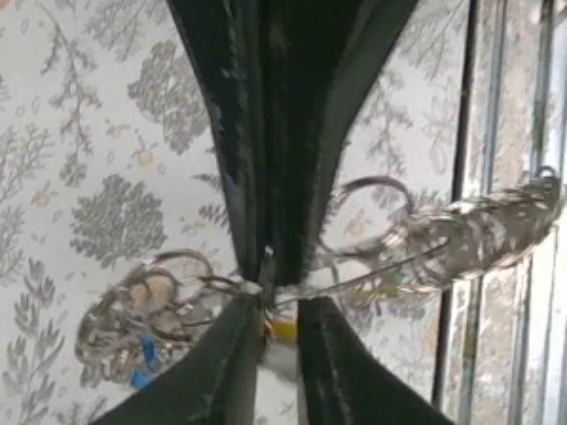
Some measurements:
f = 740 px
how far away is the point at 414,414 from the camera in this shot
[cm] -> 8.4 centimeters.
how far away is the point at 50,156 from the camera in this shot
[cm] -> 48.4 centimeters.
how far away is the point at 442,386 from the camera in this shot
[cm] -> 44.9 centimeters.
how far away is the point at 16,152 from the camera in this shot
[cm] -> 48.6 centimeters.
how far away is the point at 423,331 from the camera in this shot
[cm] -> 45.3 centimeters.
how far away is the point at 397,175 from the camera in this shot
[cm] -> 46.7 centimeters.
